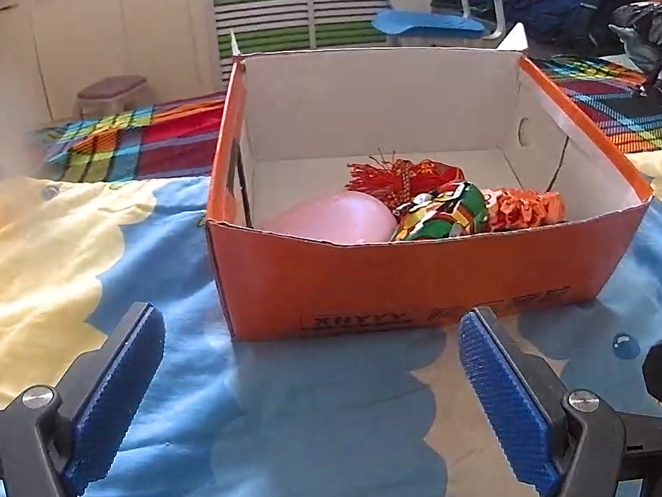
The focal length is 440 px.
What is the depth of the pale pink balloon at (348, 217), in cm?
26.7
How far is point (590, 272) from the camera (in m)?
0.20
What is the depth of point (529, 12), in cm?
108.0
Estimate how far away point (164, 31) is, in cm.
166.5
